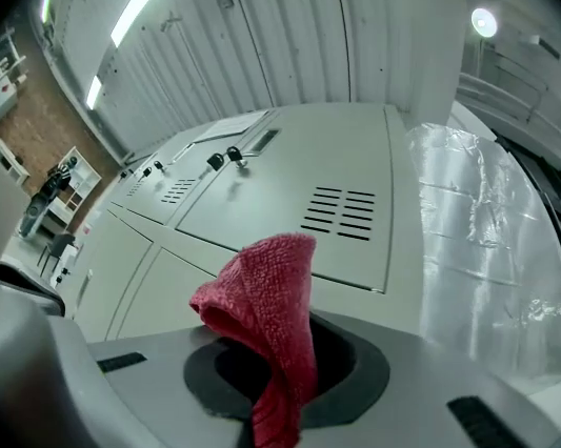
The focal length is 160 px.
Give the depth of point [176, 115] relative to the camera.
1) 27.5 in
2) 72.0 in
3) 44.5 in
2
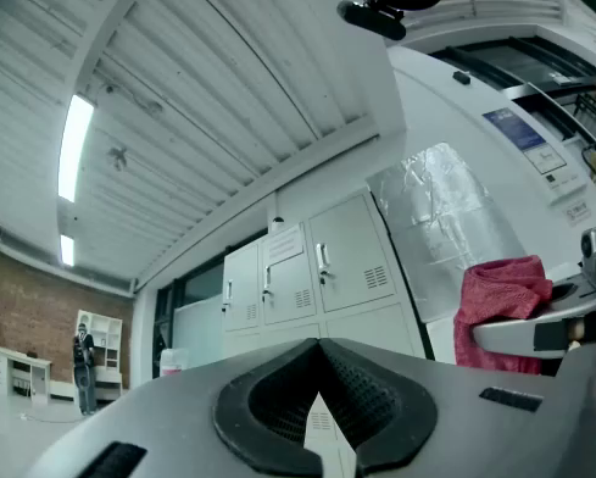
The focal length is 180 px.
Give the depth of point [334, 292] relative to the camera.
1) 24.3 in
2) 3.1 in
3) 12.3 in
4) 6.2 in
1
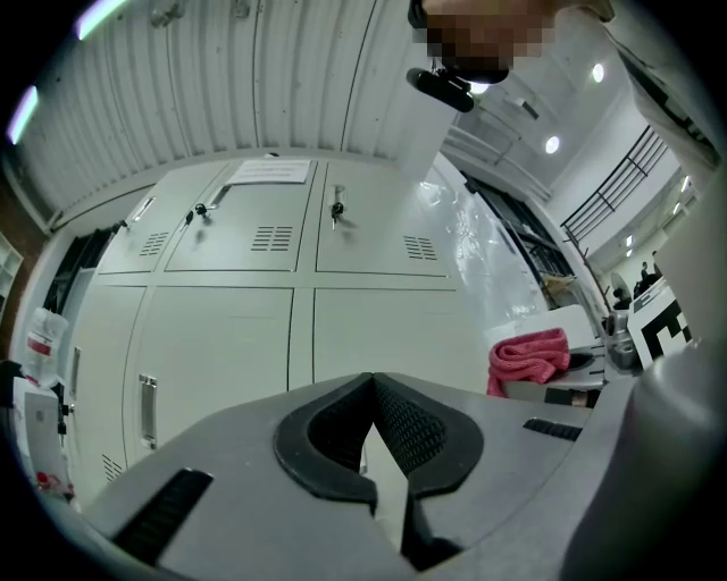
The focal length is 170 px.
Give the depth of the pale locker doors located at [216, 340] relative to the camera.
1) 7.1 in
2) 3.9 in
1
